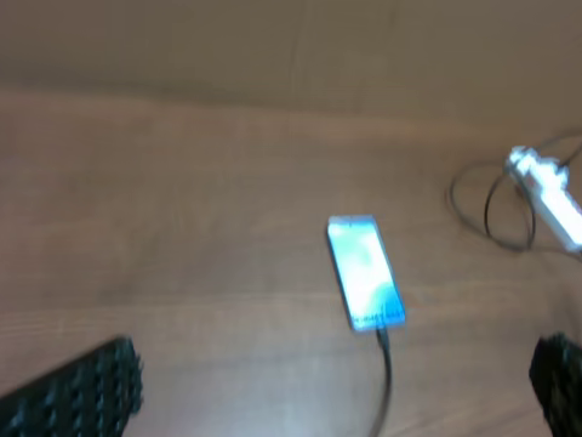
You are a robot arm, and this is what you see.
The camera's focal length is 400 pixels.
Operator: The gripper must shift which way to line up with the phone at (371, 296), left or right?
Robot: right
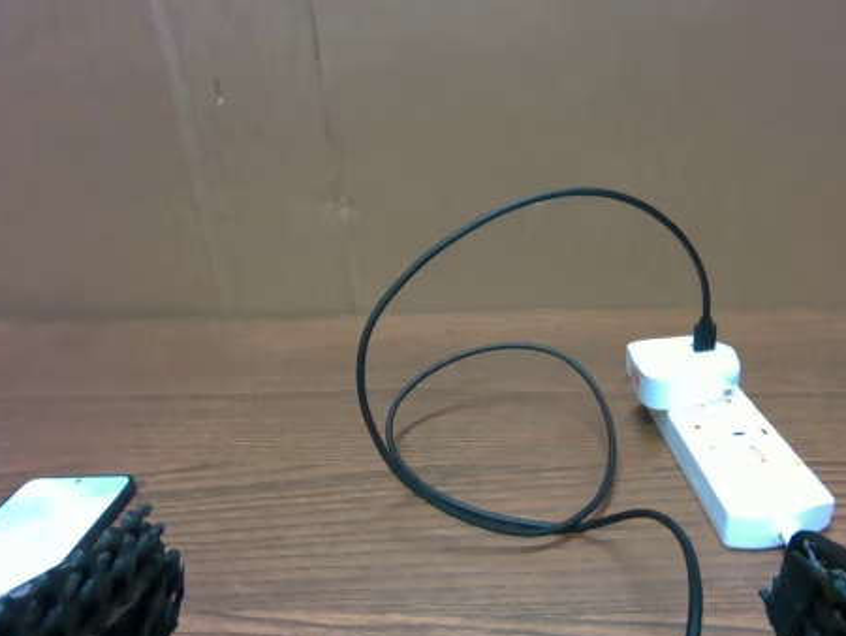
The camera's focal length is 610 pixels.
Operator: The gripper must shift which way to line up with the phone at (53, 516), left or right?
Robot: left
